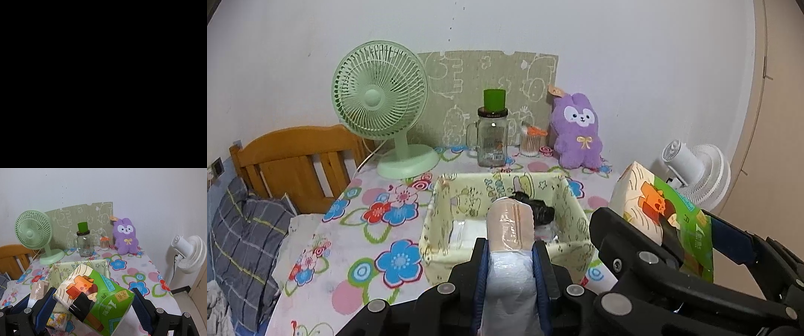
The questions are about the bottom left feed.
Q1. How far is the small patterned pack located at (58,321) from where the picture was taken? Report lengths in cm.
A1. About 22.5 cm.

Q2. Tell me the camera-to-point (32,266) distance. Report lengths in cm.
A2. About 52.7 cm.

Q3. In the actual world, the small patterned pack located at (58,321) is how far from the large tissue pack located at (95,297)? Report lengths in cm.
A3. About 22.7 cm.

